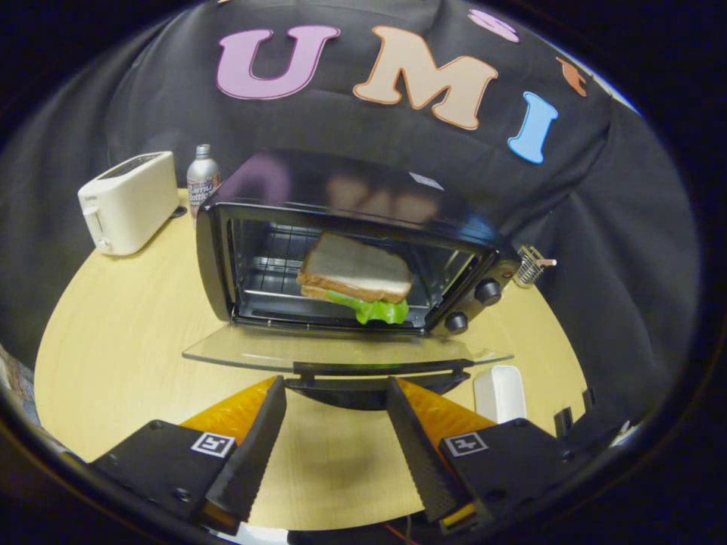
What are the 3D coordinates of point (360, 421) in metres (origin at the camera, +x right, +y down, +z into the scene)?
(0.000, 0.190, 0.229)

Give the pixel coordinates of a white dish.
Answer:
[499, 393]

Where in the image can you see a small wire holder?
(530, 266)

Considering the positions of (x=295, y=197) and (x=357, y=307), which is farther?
(x=357, y=307)

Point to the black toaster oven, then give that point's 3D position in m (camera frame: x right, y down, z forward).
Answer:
(276, 199), at (-0.068, -0.068, 0.183)

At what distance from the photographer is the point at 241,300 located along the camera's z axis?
0.258 m

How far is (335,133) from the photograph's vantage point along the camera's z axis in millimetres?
520

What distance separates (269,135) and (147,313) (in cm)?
53.4

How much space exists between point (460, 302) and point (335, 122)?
0.538m

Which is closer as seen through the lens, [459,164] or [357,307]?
[357,307]

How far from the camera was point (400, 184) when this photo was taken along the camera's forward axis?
0.970 ft

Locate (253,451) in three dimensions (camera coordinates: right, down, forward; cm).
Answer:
(-4.0, 7.8, 6.2)

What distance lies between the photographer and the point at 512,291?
1.724 feet

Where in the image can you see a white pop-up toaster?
[130, 200]

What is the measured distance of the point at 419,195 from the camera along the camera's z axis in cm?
27.9

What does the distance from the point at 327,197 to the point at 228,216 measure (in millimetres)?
87

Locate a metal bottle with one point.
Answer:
(201, 179)

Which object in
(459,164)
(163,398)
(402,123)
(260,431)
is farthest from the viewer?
(459,164)

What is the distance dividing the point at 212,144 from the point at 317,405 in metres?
0.703

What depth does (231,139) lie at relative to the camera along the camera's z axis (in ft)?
1.590

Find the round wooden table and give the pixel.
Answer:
[119, 355]

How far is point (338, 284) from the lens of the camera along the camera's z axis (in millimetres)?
247

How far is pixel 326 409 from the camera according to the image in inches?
9.16
